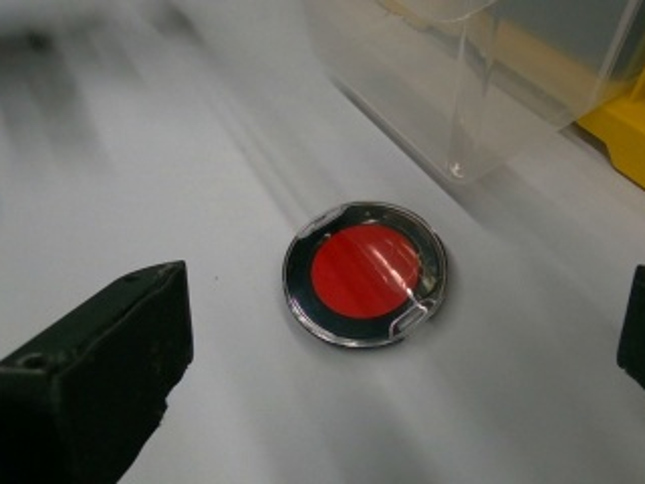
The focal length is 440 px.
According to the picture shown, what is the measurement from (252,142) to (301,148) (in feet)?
0.085

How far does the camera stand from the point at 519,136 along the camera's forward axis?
154 mm

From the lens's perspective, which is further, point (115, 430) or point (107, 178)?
point (107, 178)

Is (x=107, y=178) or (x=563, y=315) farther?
(x=107, y=178)

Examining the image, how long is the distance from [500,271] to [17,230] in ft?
0.701

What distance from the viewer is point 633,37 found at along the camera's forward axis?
0.144m

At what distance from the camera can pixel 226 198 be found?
20.5cm

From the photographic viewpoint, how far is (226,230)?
0.194m

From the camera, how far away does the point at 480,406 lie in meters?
0.137

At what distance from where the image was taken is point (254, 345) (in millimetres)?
161

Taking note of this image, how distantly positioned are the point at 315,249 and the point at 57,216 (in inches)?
5.02

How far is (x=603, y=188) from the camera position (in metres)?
0.178

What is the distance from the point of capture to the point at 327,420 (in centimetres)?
14.2

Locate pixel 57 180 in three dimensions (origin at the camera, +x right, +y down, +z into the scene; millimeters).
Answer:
(-130, -30, 228)

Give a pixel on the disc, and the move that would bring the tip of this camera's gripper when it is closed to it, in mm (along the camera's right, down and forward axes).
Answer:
(365, 273), offset (-2, 5, 51)

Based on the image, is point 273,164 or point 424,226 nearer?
point 424,226

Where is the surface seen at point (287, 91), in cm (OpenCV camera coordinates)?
(-1.9, -8.3, 24.4)

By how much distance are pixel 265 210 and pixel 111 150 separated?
9.7cm
